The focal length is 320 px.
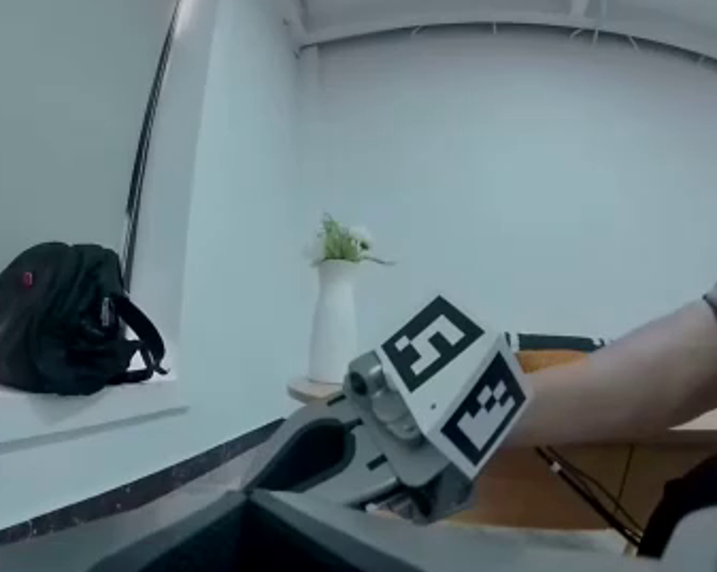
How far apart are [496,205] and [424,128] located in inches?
25.02

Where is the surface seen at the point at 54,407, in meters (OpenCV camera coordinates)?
(-0.583, 0.231, 0.408)

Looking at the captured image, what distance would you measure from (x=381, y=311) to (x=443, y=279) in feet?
1.240

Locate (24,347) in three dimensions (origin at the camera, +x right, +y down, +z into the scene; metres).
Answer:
(-0.581, 0.092, 0.357)

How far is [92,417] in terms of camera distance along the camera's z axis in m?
0.501

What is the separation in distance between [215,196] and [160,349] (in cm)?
61.2

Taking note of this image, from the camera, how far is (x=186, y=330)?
884mm

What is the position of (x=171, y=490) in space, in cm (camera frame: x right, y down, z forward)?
(-55.4, 65.1, 76.0)

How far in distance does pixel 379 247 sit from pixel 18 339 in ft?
5.745

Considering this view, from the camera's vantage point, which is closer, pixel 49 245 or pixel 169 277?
pixel 49 245

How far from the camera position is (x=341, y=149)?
207.5 centimetres

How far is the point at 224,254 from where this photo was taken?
1122 mm

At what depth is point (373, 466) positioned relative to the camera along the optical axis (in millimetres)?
173

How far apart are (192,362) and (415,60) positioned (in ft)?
7.852

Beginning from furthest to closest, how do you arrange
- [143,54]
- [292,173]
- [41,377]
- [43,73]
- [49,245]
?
[292,173] > [143,54] > [43,73] > [49,245] > [41,377]

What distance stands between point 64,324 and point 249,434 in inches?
42.70

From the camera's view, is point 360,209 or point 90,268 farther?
point 360,209

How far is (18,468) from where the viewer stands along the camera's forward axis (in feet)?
1.018

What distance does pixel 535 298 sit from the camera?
5.775 ft

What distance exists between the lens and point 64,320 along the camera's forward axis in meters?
0.421

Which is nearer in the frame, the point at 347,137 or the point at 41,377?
the point at 41,377

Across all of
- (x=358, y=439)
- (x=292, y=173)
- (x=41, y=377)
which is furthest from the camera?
(x=292, y=173)

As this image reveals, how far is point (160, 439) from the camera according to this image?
73.8 cm
